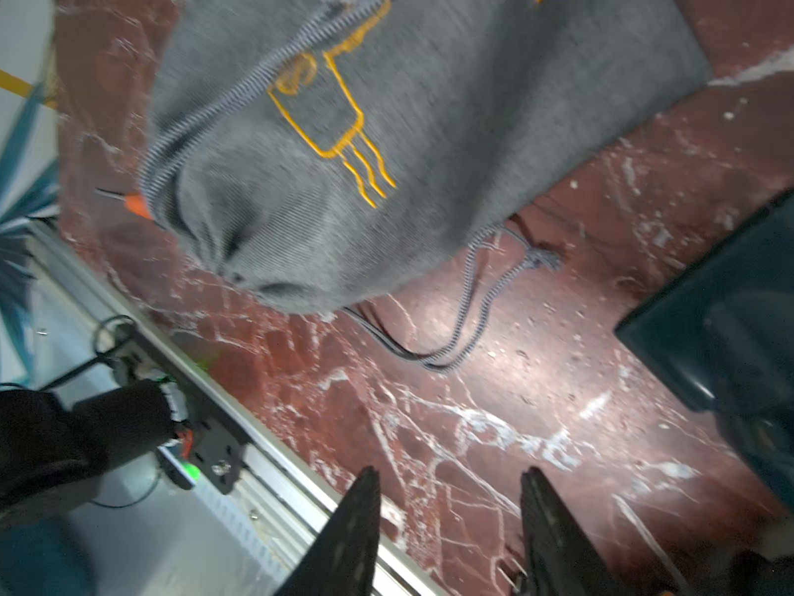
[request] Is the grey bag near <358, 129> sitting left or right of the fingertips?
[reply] Left!
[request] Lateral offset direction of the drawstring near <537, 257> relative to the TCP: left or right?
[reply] It's right for the drawstring near <537, 257>.
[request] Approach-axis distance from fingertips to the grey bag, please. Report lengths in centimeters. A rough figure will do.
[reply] 6 cm along the approach axis.
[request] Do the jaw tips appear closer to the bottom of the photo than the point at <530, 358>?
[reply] Yes.
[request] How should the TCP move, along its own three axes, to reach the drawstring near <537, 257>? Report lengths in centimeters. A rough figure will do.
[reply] Move 4 cm right, 3 cm up and 10 cm forward.
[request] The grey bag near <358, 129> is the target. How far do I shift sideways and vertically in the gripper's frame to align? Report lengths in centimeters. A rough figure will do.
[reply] To center the grey bag near <358, 129> on the tool axis, the gripper moves 3 cm left and 8 cm up.
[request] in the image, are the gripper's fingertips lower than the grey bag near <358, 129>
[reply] Yes.
